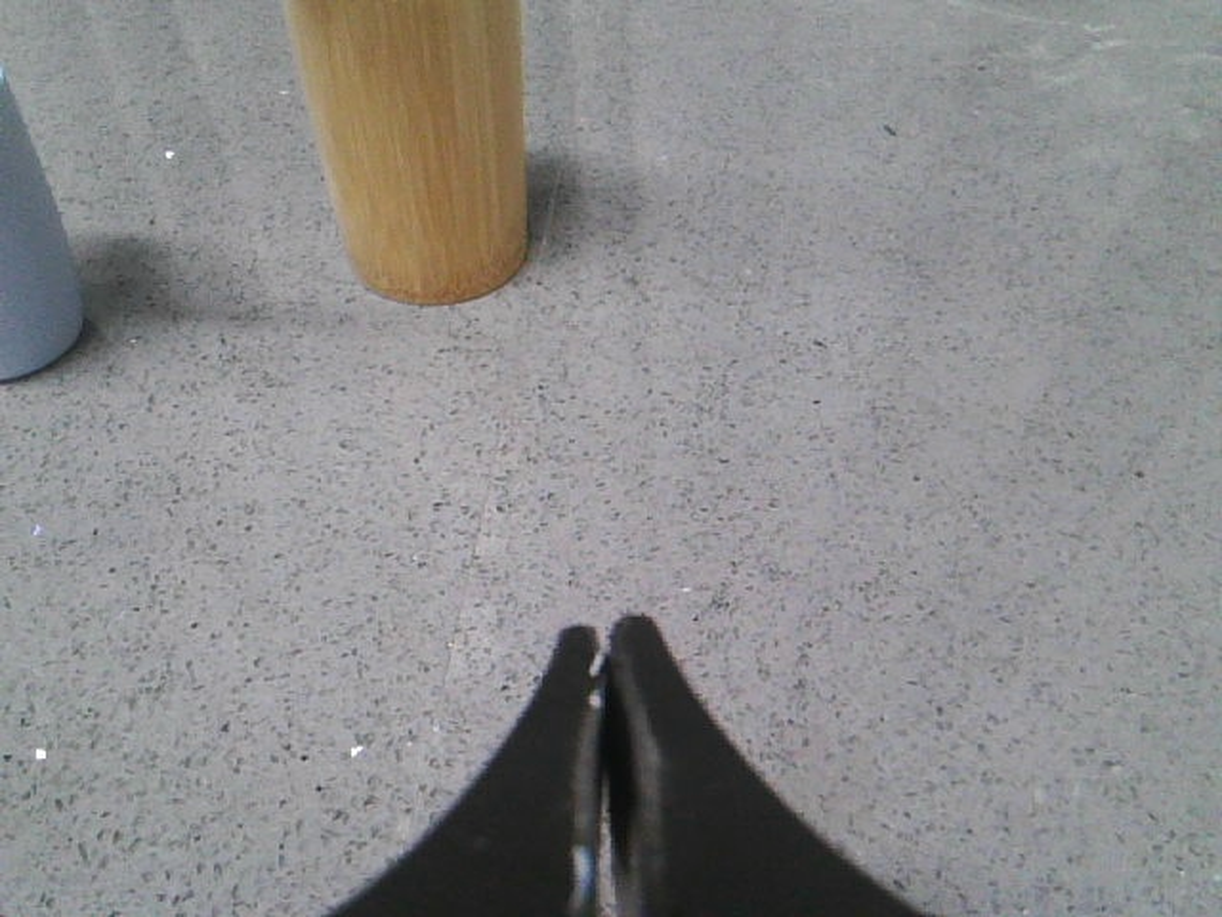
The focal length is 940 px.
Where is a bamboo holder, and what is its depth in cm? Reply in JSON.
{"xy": [413, 81], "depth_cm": 31.9}
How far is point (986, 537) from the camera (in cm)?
32.4
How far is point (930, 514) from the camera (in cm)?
33.1
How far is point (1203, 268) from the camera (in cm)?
42.8
